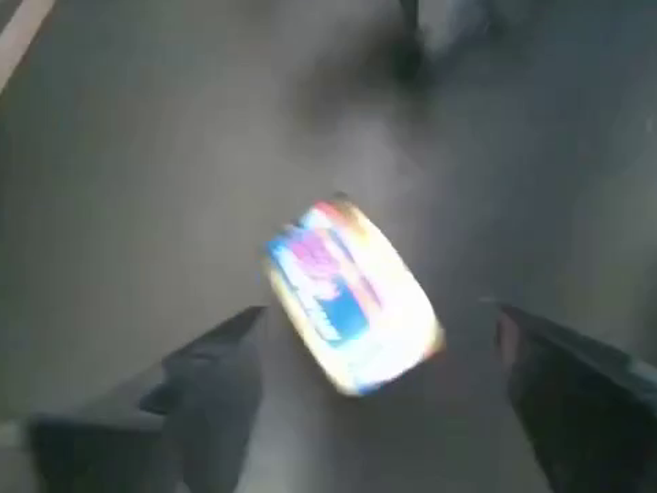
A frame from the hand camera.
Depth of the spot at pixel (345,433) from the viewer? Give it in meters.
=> 0.235
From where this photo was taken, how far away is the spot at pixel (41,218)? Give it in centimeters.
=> 26.6
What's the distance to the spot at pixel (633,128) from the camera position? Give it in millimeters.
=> 281
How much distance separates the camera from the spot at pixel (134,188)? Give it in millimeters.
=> 271
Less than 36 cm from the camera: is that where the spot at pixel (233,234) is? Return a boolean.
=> true
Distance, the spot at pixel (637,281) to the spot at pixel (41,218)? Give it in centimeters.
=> 35.4
